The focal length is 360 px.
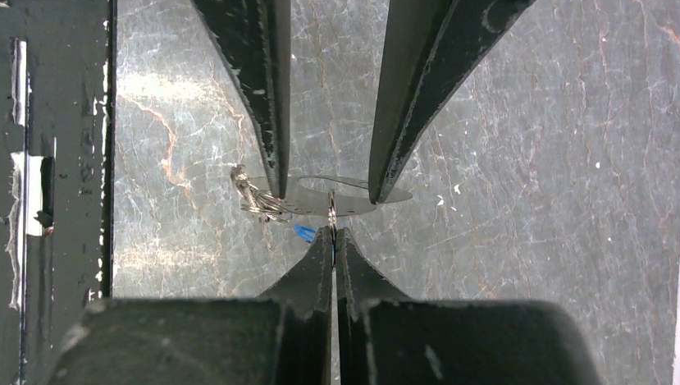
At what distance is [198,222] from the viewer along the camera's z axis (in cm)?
34.0

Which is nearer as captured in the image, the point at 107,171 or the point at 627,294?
the point at 107,171

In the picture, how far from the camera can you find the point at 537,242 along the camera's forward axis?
1.414 ft

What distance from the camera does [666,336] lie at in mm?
486

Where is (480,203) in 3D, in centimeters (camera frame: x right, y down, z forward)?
(16.3, 1.2, 41.0)

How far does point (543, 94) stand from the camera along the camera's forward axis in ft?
1.40

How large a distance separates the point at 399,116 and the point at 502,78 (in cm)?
37.3

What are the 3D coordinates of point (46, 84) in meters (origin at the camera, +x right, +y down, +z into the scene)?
(-0.255, -0.093, 0.305)

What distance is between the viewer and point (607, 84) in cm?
44.8

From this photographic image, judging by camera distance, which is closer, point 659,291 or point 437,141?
point 437,141

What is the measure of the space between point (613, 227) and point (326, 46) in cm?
42.8

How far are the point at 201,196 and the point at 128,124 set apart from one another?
92 mm

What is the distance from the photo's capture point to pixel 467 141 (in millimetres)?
405

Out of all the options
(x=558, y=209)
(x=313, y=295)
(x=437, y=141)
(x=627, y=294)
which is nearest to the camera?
(x=313, y=295)

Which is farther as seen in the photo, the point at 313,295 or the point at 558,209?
the point at 558,209

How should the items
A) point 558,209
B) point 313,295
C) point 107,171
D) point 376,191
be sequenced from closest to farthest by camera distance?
point 313,295, point 376,191, point 107,171, point 558,209

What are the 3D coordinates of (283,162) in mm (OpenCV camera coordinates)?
(-18, -10, 115)

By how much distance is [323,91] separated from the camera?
0.36m

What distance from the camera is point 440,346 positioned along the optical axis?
31 mm

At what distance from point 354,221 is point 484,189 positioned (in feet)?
0.52

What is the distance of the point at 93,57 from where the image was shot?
31.4cm

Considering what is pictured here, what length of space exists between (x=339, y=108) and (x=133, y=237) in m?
0.23

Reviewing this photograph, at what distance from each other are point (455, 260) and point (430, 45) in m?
0.36
